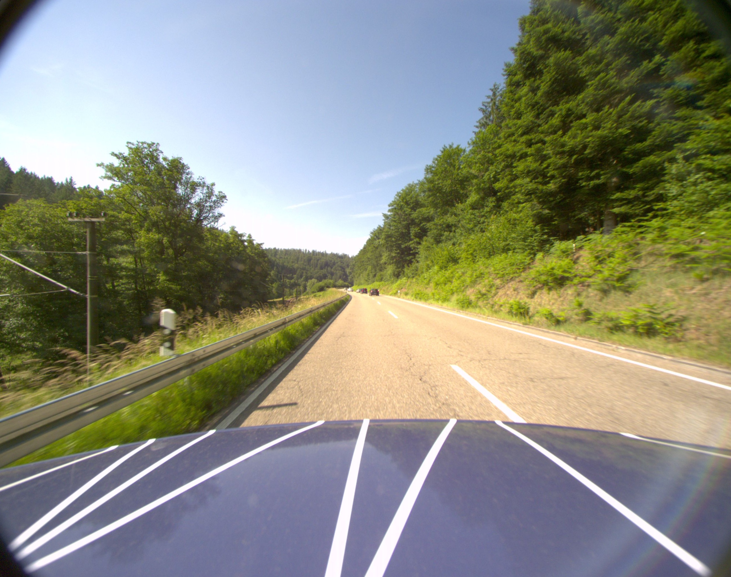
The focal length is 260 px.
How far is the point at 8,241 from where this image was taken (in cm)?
2297

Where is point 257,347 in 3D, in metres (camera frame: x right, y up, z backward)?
(-2.44, -1.25, -5.75)

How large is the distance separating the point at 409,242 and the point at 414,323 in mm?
43492

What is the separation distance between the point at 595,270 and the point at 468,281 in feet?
33.7

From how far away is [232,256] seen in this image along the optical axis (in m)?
57.5

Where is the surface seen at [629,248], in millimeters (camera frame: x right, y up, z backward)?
(8314, 1369, -8116)

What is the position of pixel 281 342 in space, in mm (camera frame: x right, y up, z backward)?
(-2213, -1325, -6665)

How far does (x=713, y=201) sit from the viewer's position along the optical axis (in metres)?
7.31

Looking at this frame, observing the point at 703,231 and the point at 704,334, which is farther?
the point at 703,231

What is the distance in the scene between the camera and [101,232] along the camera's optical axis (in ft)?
91.7

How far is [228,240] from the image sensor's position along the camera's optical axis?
206 feet

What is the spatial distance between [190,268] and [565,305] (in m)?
45.9

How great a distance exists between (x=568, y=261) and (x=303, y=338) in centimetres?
1015

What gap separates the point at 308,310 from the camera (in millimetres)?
11956

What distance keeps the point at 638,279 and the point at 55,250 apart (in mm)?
41907

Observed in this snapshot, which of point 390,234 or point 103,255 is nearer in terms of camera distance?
point 103,255

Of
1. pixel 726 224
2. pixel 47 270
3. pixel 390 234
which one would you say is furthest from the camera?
pixel 390 234

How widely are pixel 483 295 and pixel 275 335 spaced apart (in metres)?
11.8

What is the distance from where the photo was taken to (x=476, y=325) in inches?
416

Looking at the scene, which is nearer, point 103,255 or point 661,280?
point 661,280

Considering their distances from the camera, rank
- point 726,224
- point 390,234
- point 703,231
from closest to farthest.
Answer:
point 726,224
point 703,231
point 390,234

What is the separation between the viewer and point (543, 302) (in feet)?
32.1

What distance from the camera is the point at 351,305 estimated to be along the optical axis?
81.3 ft
